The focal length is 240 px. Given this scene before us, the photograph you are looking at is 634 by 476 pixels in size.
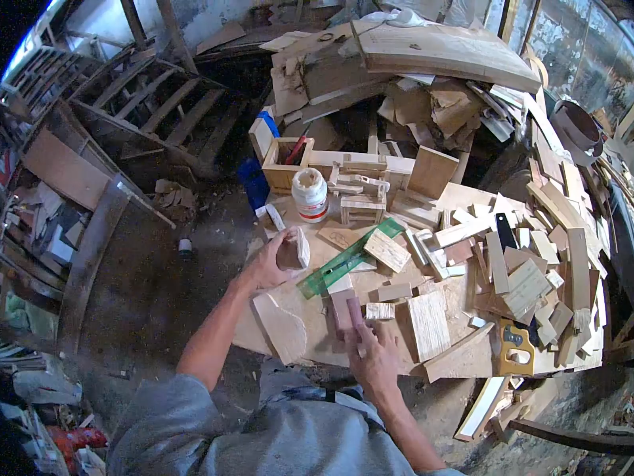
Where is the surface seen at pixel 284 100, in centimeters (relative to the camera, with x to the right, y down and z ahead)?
(-16.1, -63.7, 100.1)

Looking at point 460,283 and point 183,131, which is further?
point 183,131

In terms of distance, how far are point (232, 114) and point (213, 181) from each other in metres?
0.67

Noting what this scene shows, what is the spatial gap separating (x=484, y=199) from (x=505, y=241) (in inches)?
6.46

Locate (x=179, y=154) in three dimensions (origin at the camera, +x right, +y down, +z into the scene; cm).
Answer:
(-116.3, -69.9, 171.7)

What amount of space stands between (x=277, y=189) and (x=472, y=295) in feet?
1.84

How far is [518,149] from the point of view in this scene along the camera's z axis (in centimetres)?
72.7

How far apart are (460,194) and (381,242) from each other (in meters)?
0.30

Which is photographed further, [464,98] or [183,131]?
[183,131]

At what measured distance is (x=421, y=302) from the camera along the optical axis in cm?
46.4

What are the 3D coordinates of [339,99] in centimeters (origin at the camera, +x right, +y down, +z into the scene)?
(7.8, -53.1, 82.4)

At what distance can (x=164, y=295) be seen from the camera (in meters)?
1.40

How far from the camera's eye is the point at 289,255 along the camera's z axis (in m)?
0.56

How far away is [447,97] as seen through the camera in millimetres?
689

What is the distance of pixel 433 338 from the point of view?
43.9 centimetres

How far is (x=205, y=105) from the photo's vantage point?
1.81 m

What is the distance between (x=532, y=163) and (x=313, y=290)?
88.4 cm

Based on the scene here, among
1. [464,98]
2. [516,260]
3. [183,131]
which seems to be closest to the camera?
[516,260]

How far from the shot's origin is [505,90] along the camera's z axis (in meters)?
0.56

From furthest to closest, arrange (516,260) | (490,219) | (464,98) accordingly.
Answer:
(464,98) → (490,219) → (516,260)

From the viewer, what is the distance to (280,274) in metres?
0.49

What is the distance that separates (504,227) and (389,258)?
32.4 cm

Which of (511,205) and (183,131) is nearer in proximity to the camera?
(511,205)
